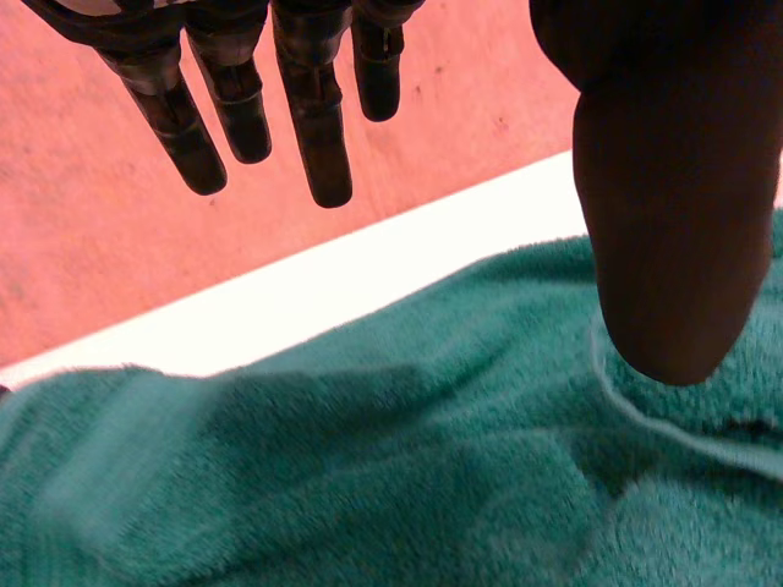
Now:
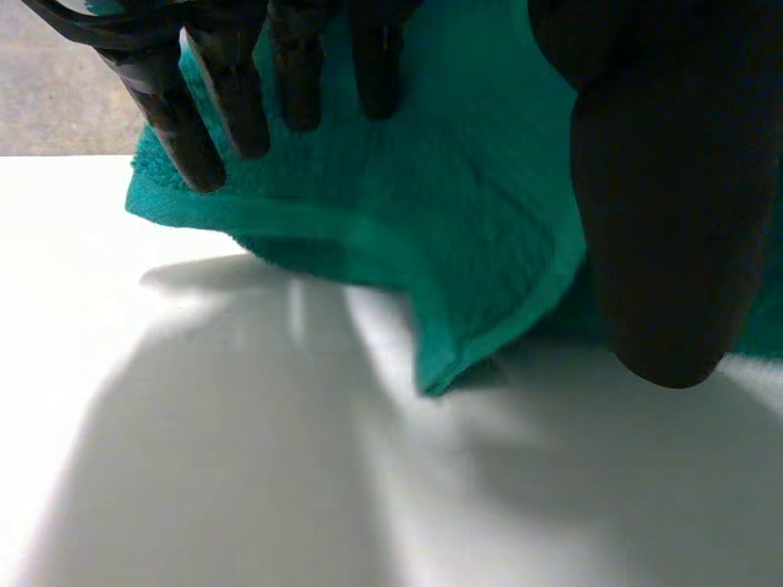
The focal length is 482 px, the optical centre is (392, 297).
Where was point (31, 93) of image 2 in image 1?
[83, 274]
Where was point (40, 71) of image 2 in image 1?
[86, 252]
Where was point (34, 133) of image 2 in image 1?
[95, 309]
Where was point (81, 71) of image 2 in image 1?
[121, 238]
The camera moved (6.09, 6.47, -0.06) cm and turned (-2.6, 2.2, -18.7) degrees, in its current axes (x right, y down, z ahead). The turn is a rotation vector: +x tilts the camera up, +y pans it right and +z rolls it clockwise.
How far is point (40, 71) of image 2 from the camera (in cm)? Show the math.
Match in image 1: (86, 252)
Lens distortion: small
Corrected for the turn = (86, 252) rotated by (2.6, -2.2, 18.7) degrees = (92, 126)
Parallax in y = 126 - 71 = 55 px
Pixels from centre = 126 - 297 = -171 px
Depth = (focal length * move down - pixels from centre * move ahead) / parallax = (482 * 6.47 - (-171) * (-0.06)) / 55 = (3118.54 - 10.26) / 55 = 3108.28 / 55 = 56.5 cm
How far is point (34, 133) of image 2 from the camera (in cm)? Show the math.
Match in image 1: (95, 309)
Lens distortion: small
Corrected for the turn = (95, 309) rotated by (2.6, -2.2, 18.7) degrees = (84, 186)
Parallax in y = 186 - 133 = 53 px
Pixels from centre = 186 - 297 = -111 px
Depth = (focal length * move down - pixels from centre * move ahead) / parallax = (482 * 6.47 - (-111) * (-0.06)) / 53 = (3118.54 - 6.66) / 53 = 3111.88 / 53 = 58.7 cm
